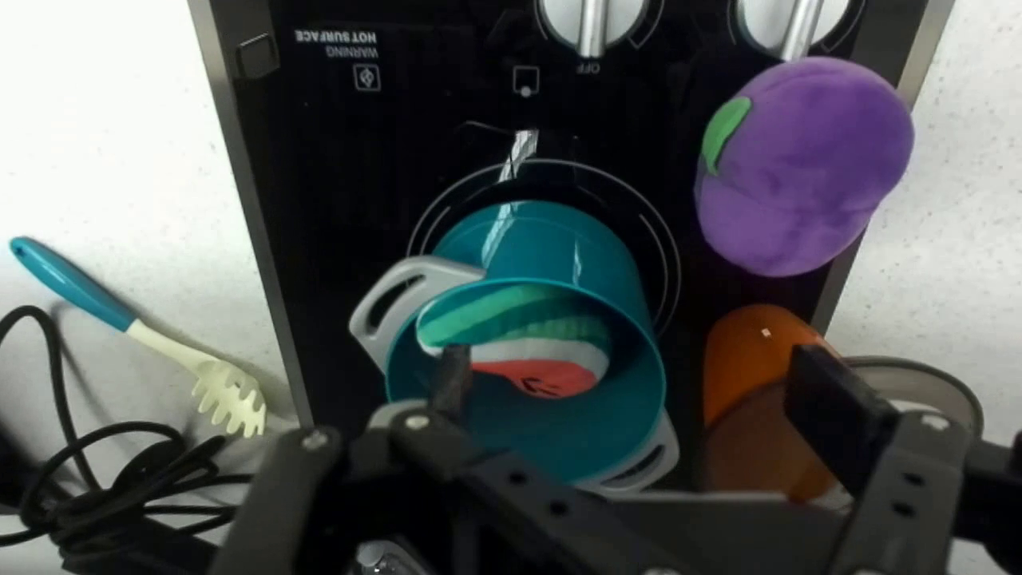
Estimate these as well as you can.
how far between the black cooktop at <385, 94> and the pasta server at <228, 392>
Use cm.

Best guess: 21.3 cm.

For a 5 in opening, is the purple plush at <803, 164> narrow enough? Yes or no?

yes

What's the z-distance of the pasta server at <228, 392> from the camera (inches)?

Close to 14.0 in.

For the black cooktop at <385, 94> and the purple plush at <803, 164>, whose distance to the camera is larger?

I think the black cooktop.

